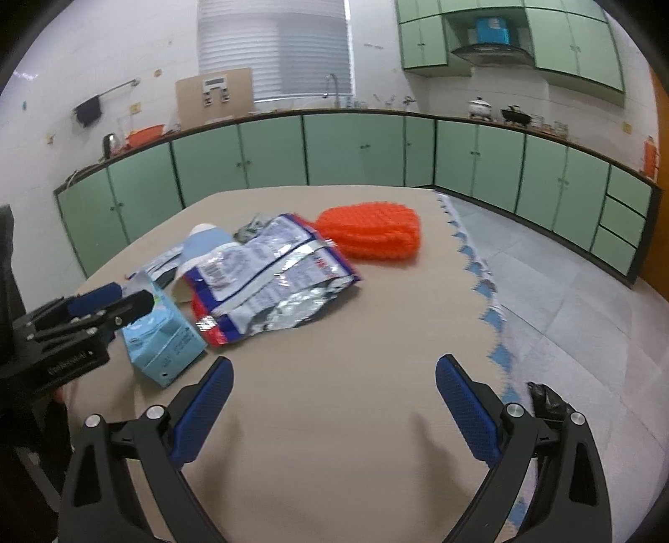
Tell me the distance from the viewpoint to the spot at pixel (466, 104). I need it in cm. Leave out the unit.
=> 198.9
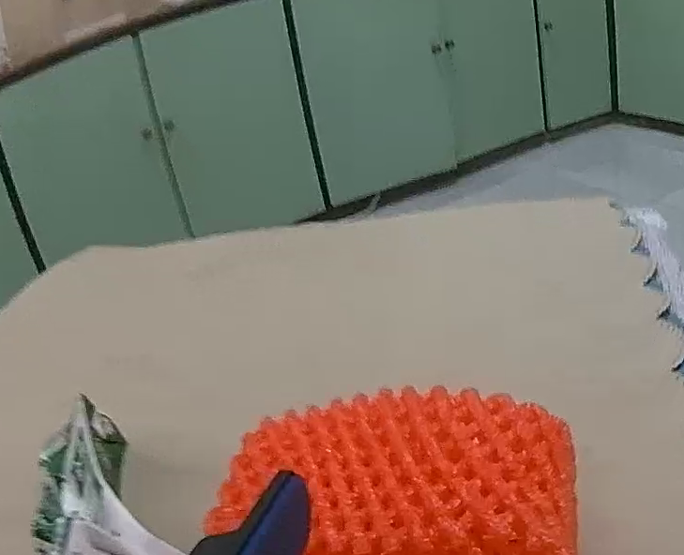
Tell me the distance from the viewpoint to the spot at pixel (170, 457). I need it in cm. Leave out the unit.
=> 24.7
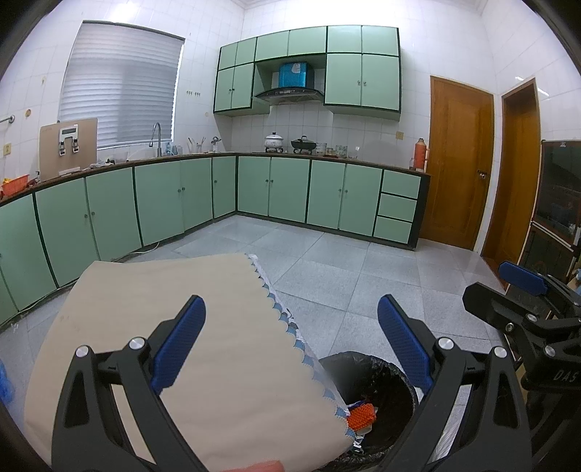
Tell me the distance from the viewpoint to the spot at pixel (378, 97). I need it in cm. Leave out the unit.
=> 176.5
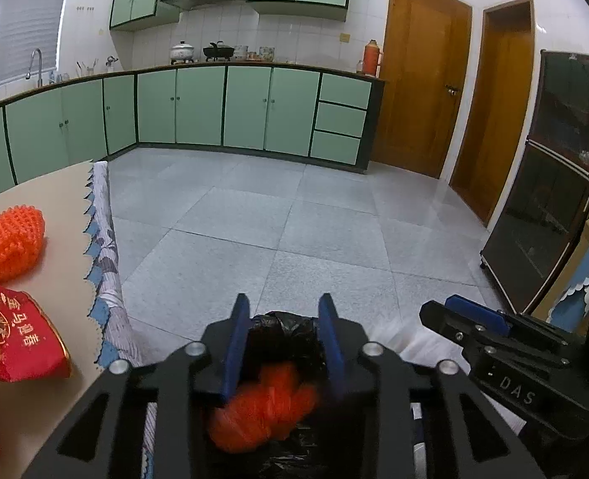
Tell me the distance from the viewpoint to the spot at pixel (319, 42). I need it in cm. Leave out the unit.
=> 185.4
